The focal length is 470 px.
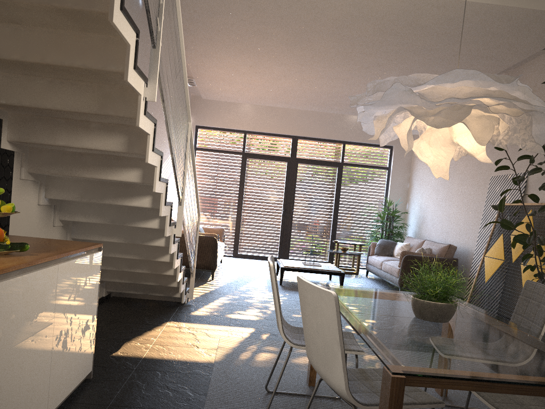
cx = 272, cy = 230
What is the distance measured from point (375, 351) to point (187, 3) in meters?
4.83

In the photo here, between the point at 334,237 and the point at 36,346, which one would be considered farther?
the point at 334,237

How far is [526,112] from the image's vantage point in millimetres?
2230

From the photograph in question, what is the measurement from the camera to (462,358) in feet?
5.96

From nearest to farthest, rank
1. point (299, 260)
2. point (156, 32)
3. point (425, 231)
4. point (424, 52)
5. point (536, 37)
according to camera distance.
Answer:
point (156, 32)
point (536, 37)
point (424, 52)
point (425, 231)
point (299, 260)

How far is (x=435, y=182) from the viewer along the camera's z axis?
30.5ft

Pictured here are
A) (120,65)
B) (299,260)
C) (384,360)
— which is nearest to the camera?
(384,360)

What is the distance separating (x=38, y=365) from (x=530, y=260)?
17.7ft

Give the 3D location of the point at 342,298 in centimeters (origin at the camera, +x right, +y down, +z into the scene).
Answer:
(43, 41, 287)

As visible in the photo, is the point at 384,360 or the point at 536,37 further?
the point at 536,37

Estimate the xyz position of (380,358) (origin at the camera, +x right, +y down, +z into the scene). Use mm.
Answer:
(395, 466, 1720)

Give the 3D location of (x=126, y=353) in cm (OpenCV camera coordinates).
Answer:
(-112, 95, 363)

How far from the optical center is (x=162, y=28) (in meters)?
2.67

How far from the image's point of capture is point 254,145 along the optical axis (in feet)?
35.5

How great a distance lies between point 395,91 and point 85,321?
86.0 inches

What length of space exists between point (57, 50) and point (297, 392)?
2.46m

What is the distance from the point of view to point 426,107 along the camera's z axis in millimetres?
2172

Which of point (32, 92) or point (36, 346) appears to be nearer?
point (36, 346)

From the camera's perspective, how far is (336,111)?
33.3ft

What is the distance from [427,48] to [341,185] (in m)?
5.15

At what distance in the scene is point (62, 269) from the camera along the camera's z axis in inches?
94.9

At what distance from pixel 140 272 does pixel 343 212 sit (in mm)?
7011

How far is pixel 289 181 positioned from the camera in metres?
10.8
